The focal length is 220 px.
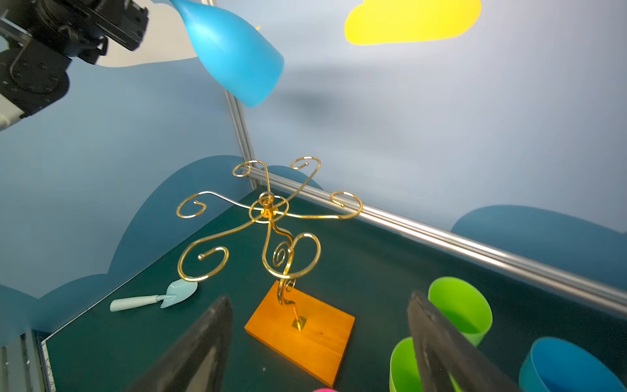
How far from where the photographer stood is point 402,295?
0.524m

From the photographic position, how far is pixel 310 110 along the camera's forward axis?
2.226 feet

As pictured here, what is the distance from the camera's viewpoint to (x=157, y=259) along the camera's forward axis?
2.303 feet

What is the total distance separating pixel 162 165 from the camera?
720mm

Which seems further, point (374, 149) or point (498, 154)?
point (374, 149)

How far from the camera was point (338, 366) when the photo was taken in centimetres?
40.8

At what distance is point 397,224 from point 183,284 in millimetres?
610

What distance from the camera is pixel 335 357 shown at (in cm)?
41.9

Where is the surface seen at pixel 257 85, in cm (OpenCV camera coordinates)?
(-7.1, -10.7, 26.8)

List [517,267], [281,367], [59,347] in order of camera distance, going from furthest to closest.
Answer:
[59,347]
[517,267]
[281,367]

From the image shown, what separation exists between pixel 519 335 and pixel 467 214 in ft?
0.773

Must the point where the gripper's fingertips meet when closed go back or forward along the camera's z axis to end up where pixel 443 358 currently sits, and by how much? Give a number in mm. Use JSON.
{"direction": "back", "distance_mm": 24}

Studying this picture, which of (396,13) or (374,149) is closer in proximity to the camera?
(396,13)

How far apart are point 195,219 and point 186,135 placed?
0.295 m

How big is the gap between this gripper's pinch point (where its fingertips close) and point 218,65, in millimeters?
259

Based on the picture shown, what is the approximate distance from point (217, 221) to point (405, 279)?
668 millimetres

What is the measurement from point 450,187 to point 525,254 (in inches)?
8.27

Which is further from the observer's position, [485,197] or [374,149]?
[374,149]

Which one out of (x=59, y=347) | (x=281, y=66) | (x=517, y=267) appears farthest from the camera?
(x=59, y=347)

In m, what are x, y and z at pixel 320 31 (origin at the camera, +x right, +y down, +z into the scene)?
(0.011, -0.349, 0.554)

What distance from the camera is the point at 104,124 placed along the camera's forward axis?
58.8 centimetres

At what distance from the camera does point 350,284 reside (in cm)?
56.4

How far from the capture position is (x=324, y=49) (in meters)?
0.568

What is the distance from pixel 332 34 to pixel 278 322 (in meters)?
0.642

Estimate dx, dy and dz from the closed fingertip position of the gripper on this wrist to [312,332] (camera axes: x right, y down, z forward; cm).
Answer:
(-0.6, 24.9, 36.7)

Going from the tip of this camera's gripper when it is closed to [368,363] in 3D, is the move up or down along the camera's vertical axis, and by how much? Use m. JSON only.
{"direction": "down", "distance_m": 0.281}

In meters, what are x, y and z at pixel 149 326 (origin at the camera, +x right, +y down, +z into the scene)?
(-0.400, 0.329, 0.528)
